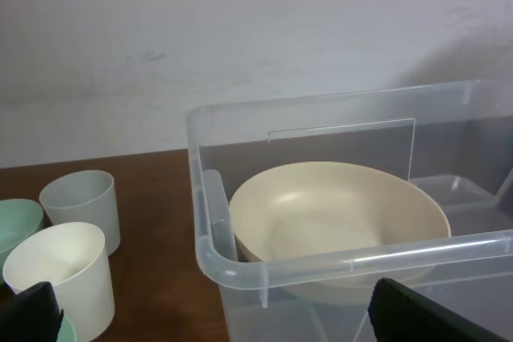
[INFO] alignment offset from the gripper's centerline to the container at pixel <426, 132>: right: 27.1 centimetres and down: 5.6 centimetres
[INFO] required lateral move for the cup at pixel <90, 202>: left
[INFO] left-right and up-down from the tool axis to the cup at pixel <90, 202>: left: 12.7 centimetres and down: 8.9 centimetres
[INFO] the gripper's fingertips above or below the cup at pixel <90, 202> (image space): below
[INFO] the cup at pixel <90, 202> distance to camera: 32.5 centimetres
